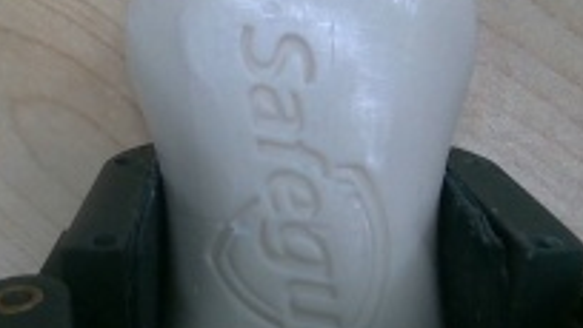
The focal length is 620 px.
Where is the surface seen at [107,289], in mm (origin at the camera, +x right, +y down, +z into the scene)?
(-20, 14, 66)

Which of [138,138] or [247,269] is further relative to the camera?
[138,138]

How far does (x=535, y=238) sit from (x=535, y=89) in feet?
0.167

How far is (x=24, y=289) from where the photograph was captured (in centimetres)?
6.6

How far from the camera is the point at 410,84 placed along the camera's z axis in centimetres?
7.0

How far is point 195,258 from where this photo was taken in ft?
0.232

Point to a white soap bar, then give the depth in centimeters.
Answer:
(304, 149), 6.7 centimeters

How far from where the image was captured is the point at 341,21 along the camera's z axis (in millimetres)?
67

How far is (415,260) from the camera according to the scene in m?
0.073

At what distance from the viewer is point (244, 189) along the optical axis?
0.067 m

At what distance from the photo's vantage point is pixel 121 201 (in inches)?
2.90

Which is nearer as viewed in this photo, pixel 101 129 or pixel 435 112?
pixel 435 112

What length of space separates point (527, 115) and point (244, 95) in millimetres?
66

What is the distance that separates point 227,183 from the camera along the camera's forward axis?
0.222 feet

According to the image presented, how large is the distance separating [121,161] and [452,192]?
0.045 metres

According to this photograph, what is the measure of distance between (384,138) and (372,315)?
0.77 inches

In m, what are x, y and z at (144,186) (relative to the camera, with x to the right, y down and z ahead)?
(-0.019, 0.003, 0.077)
